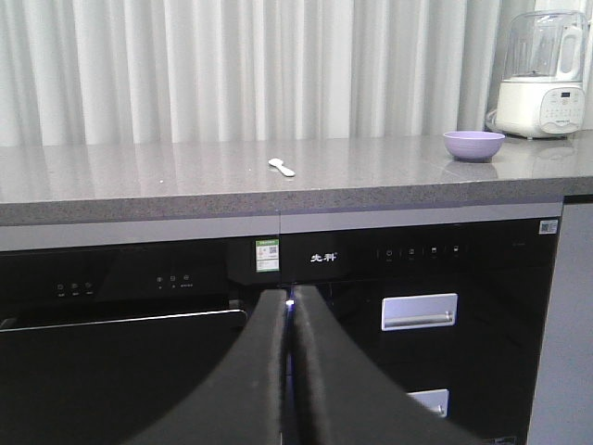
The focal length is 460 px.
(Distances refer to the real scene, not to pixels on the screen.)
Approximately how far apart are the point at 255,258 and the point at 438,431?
824 mm

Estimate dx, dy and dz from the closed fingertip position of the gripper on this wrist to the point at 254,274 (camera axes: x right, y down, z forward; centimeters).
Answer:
(-6.2, 11.0, 76.7)

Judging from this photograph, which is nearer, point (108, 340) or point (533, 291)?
point (108, 340)

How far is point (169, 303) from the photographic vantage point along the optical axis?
2.872 feet

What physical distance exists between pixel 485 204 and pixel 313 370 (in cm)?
91.2

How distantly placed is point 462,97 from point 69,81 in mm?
1244

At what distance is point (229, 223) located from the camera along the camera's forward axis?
848mm

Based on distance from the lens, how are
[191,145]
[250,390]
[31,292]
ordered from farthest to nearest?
[191,145], [31,292], [250,390]

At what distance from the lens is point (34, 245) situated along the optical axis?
0.803 metres

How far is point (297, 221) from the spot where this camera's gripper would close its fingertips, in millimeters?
745

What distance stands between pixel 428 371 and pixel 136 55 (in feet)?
3.743

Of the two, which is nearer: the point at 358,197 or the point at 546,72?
the point at 358,197

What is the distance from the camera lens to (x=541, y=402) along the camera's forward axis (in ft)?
3.534

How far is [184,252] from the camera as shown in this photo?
854 mm

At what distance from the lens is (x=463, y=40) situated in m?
1.435

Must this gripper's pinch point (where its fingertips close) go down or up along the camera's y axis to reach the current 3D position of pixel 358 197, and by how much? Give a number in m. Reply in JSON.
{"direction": "up", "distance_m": 0.040}

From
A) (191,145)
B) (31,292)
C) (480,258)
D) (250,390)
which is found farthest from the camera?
(191,145)

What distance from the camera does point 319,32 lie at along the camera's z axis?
1410 mm

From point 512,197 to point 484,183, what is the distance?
0.071m

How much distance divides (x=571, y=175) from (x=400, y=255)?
1.212ft

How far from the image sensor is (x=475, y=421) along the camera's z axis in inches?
41.92

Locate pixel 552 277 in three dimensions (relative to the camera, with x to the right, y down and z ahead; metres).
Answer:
(0.564, 0.159, 0.982)

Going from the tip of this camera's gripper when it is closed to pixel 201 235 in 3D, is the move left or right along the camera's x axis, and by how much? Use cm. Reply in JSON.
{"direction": "left", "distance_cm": 15.7}

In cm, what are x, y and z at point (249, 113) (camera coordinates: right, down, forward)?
(-11.5, -28.1, 144.9)

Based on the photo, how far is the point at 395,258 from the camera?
91.9 cm

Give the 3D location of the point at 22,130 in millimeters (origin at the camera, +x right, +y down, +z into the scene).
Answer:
(-796, -219, 1399)

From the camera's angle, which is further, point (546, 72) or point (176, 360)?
point (546, 72)
